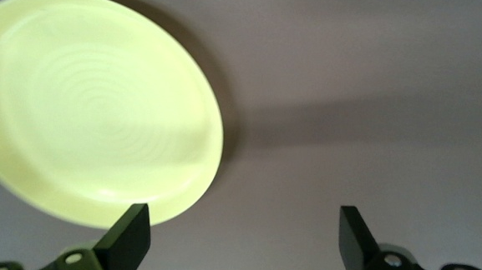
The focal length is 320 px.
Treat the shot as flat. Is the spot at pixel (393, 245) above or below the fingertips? below
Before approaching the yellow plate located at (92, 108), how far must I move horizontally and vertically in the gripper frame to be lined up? 119 mm to the left and 42 mm up
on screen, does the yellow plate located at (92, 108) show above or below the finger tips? above
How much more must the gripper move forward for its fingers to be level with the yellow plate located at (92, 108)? 79 mm
